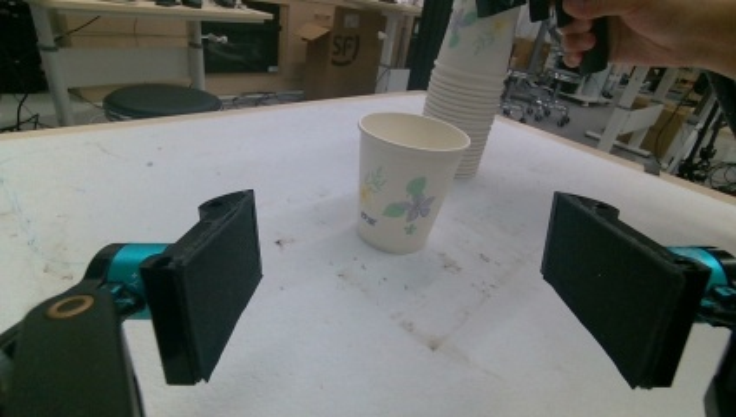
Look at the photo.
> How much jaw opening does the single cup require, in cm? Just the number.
5.8
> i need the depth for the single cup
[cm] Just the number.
22.9
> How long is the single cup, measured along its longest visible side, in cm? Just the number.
9.8
